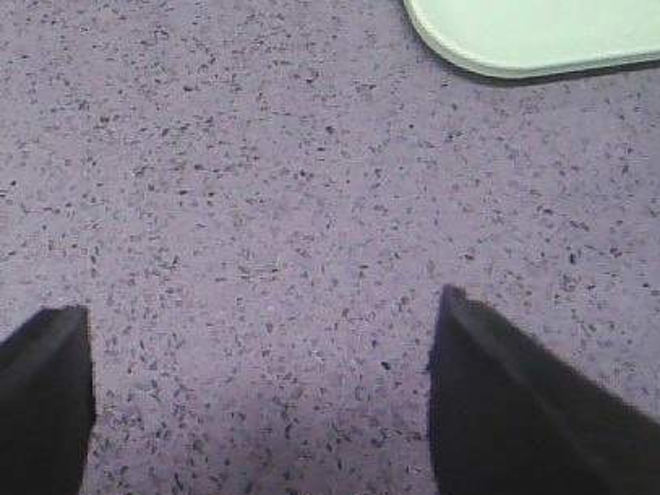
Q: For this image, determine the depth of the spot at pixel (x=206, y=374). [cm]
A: Roughly 23.2 cm from the viewpoint.
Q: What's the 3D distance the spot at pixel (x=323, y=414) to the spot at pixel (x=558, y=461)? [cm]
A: Just about 15.0 cm.
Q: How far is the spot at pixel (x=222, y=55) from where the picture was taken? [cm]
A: Estimated at 28.7 cm.
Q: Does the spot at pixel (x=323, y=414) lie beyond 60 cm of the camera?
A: No
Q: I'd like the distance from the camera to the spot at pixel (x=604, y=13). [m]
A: 0.316 m, roughly.
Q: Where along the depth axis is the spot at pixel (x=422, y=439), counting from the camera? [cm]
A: Estimated at 23.1 cm.
